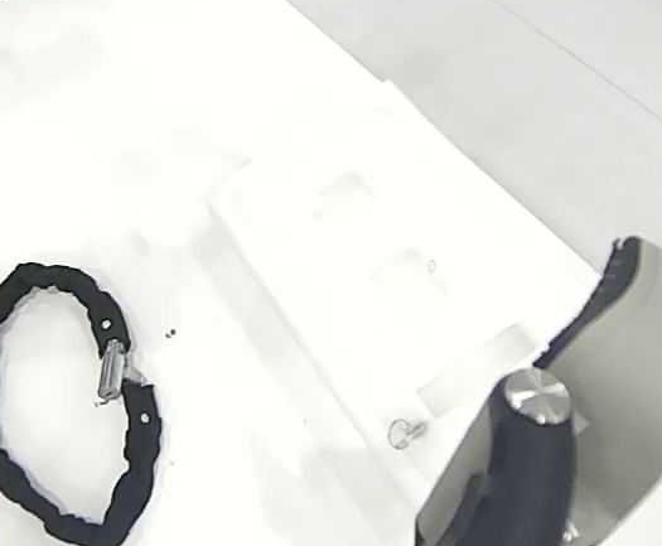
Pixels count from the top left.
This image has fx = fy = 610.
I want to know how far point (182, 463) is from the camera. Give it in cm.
48.1 cm
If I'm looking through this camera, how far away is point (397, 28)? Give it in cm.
138.8 cm
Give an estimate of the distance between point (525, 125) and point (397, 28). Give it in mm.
369 mm
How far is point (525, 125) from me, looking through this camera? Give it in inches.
51.1 in
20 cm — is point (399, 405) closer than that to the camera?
no
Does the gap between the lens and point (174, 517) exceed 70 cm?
no
